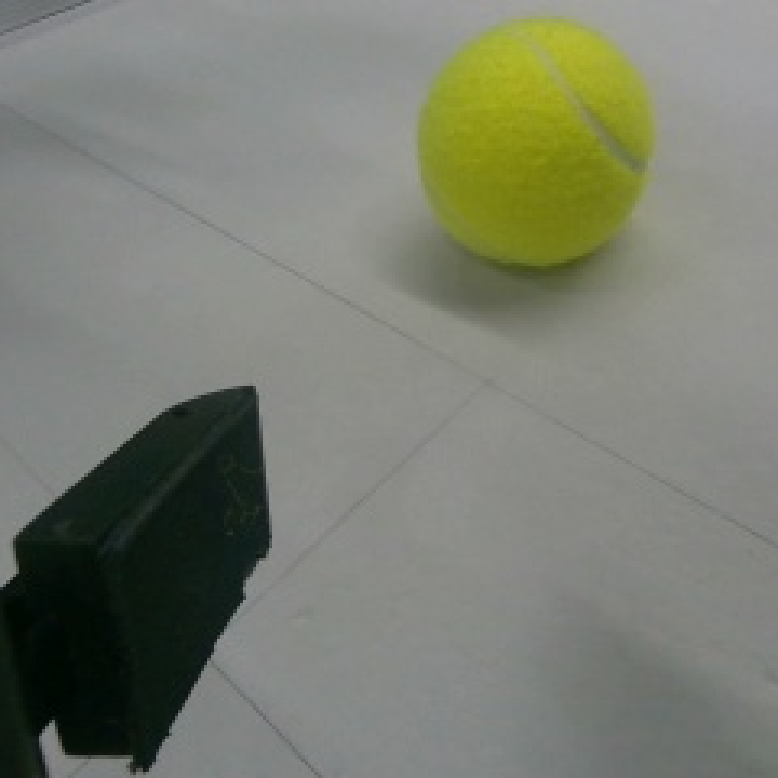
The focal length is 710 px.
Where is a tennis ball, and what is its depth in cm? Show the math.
Location: (536, 128)
Endpoints: (419, 142), (649, 142)
Size in the image = 649 - 419 = 230 px
Physical size: about 6.1 cm
Depth = focal length * physical size / size in the image = 710 * 6.1 / 230 = 18.8 cm
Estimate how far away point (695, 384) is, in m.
0.185
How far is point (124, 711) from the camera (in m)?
0.063
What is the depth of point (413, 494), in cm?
16.8
